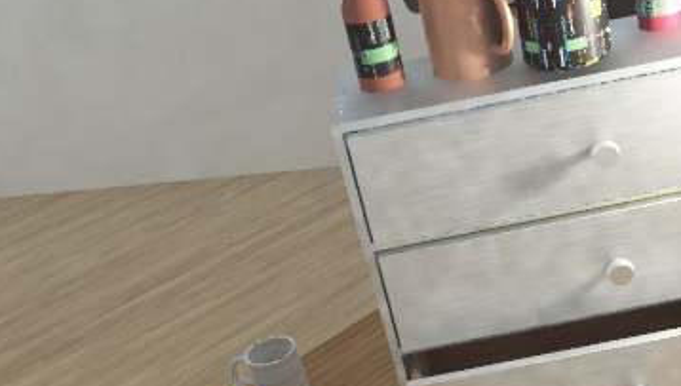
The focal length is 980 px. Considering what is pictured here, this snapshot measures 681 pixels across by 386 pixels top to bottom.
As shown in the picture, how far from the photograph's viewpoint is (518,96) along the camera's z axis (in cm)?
91.4

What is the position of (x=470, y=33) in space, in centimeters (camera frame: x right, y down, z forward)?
(12.7, -15.5, 94.9)

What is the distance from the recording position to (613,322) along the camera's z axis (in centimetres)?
113.0

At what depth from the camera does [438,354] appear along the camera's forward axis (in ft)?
3.804

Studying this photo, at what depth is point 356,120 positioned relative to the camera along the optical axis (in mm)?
934

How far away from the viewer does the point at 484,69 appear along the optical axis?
0.963m

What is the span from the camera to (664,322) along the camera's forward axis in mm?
1127

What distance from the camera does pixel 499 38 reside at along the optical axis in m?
0.962

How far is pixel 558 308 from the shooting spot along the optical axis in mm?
992
